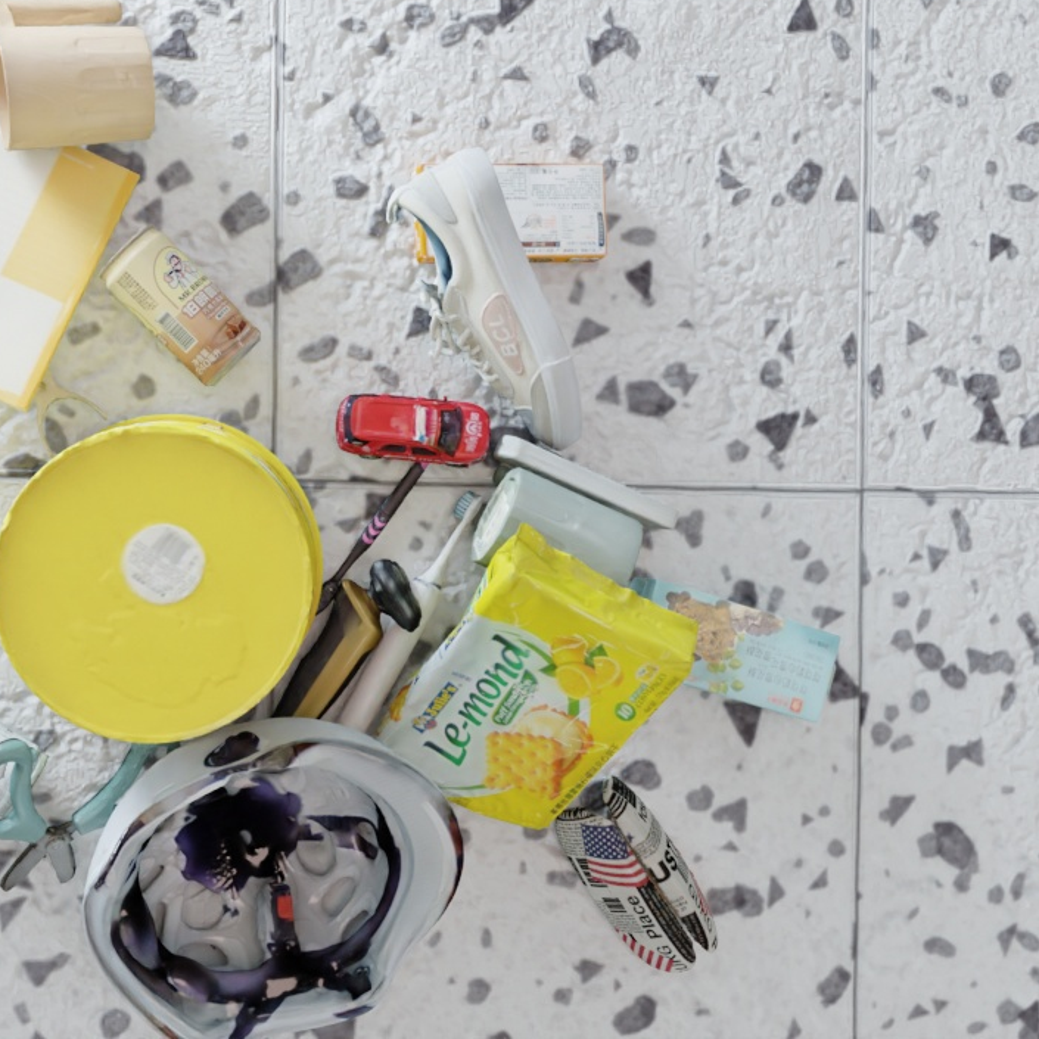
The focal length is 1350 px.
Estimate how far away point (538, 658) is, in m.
0.965
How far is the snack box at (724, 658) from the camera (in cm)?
109.1
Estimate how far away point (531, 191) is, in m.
1.052
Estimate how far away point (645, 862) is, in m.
1.038
